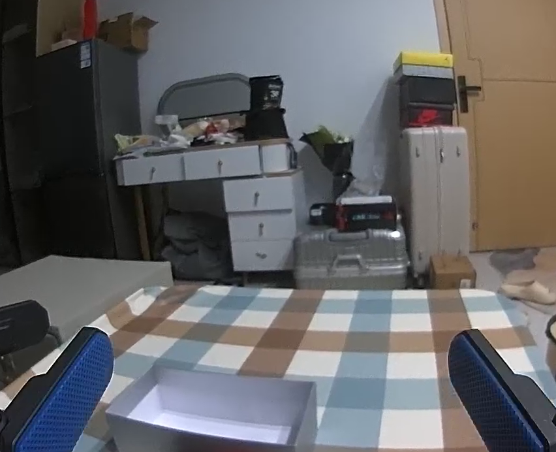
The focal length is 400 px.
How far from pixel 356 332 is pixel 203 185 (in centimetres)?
196.4

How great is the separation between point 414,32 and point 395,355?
6.835 feet

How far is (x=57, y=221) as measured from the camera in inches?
87.57

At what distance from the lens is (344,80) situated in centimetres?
217.7

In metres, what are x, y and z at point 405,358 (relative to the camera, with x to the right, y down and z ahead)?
(0.169, 0.177, 0.499)

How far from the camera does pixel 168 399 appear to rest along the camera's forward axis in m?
0.419

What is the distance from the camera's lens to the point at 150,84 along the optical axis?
2.415m

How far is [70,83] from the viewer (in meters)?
1.987

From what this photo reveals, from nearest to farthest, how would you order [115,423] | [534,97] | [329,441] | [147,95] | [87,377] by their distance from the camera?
[87,377], [115,423], [329,441], [534,97], [147,95]

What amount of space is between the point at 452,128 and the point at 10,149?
268.1cm

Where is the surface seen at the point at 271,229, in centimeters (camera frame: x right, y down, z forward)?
(-3.3, 1.8, 197.4)

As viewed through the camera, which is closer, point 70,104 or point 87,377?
point 87,377

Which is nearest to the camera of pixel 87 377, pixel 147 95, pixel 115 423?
pixel 87 377

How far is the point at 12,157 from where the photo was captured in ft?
7.461

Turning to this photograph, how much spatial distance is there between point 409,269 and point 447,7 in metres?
1.530

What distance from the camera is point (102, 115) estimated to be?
6.677ft

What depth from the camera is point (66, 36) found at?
2136 mm

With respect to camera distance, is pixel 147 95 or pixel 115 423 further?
pixel 147 95

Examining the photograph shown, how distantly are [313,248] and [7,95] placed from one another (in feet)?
7.457

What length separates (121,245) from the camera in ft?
7.222

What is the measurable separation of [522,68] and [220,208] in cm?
202.3

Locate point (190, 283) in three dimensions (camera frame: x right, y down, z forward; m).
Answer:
(-0.473, 0.309, 2.126)

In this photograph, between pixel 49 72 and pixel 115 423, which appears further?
pixel 49 72
